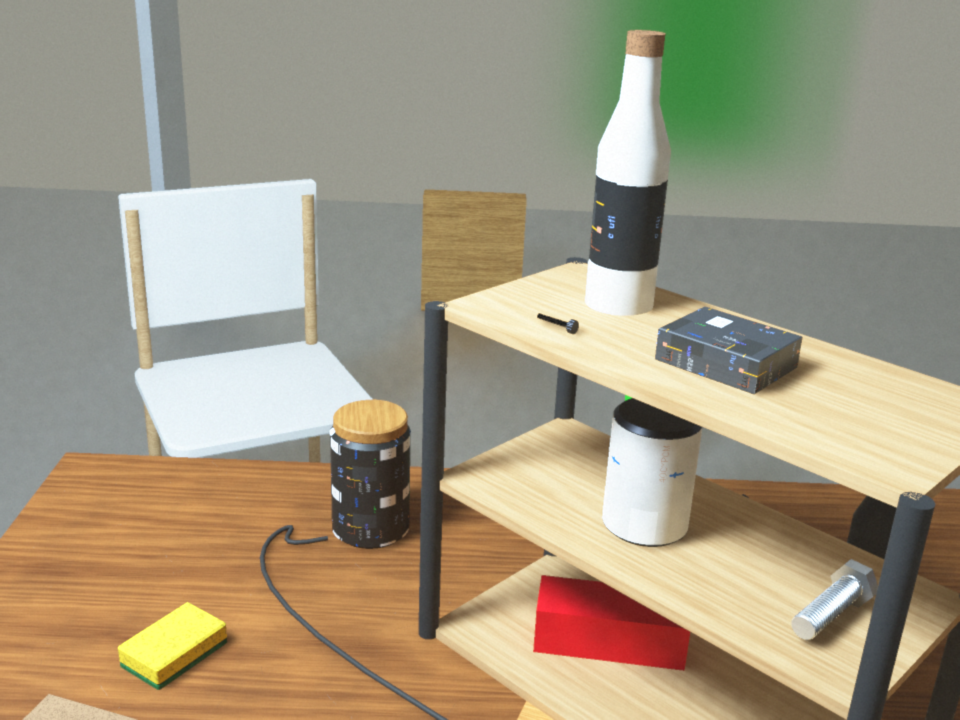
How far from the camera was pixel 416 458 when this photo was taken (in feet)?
9.632

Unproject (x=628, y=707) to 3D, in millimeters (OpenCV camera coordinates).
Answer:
(135, 315, 955)

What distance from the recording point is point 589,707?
953 millimetres

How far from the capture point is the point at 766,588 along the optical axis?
84.1 cm

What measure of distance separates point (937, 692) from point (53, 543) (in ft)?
2.979

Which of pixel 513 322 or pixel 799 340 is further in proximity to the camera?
pixel 513 322

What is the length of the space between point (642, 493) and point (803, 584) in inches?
5.78

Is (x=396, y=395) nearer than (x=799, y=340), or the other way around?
(x=799, y=340)

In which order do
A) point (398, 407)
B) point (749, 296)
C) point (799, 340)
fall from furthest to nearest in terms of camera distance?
point (749, 296) > point (398, 407) > point (799, 340)

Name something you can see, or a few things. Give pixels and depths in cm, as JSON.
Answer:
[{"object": "jar", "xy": [370, 473], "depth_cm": 113.9}, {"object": "bottle", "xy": [631, 187], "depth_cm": 86.0}]

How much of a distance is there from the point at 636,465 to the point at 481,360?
271.0 centimetres

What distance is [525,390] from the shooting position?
3.364 meters

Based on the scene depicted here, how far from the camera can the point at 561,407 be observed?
3.583 feet

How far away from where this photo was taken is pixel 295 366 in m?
2.368

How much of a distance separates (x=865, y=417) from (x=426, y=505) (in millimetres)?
412

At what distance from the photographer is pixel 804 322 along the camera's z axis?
400.8 centimetres

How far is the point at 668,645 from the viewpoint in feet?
3.259

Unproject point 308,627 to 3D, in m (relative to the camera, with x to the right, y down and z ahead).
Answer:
(-0.171, 0.266, 1.047)
